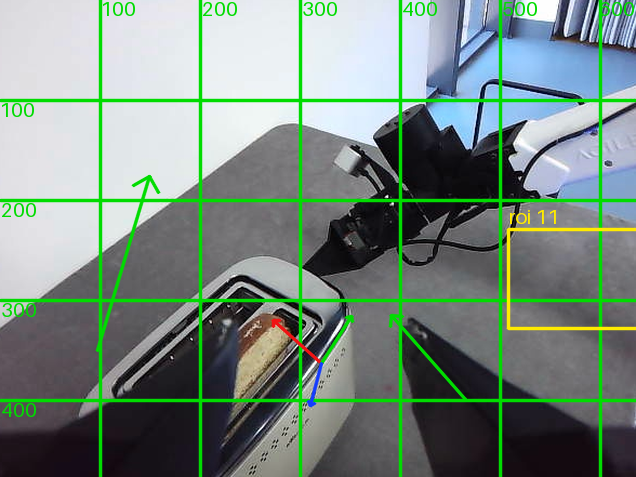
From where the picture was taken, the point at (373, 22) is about 1292 millimetres away.
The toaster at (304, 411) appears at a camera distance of 446 millimetres.
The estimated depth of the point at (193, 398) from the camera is 92 millimetres.
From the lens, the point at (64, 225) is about 767 millimetres away.
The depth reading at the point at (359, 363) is 638 millimetres.
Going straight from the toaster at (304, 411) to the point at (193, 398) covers 376 millimetres.
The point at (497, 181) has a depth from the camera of 496 millimetres.
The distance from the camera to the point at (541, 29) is 3235 millimetres.
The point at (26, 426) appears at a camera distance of 615 millimetres.
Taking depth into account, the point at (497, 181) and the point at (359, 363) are 292 millimetres apart.
